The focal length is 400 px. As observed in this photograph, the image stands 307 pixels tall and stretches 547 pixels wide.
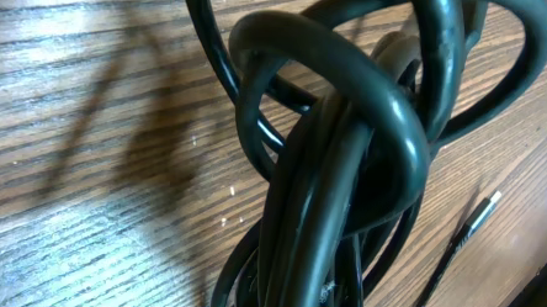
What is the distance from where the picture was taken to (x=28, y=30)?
8.3cm

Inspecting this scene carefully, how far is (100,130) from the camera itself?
9.8 cm

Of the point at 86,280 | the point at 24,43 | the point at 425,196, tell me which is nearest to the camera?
the point at 24,43

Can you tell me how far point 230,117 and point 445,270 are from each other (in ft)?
0.673

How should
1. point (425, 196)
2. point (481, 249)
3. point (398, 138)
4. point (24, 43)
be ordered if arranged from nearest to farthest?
1. point (398, 138)
2. point (24, 43)
3. point (425, 196)
4. point (481, 249)

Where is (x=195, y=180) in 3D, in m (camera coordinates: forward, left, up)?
(0.119, 0.023, -0.008)

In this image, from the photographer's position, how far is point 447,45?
0.061 metres

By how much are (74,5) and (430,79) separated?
0.073 metres

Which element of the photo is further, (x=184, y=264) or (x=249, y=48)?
(x=184, y=264)

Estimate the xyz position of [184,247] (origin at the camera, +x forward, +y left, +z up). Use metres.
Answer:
(0.124, 0.028, -0.029)

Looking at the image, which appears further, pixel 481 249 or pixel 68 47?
pixel 481 249

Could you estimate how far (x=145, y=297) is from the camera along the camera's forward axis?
0.121 m

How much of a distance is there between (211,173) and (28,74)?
2.08 inches

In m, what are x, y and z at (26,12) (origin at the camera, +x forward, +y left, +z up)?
(0.082, 0.049, 0.028)

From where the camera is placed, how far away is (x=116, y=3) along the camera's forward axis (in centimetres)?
9.1

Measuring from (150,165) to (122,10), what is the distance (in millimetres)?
39

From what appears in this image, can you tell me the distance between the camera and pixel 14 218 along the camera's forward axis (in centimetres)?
9.2

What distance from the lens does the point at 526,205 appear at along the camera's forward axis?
0.323 metres

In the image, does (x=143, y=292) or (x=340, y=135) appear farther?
(x=143, y=292)

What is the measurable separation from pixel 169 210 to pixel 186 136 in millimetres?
22

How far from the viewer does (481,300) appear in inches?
13.19

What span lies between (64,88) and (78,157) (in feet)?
0.054

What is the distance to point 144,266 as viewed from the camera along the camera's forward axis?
0.385 ft
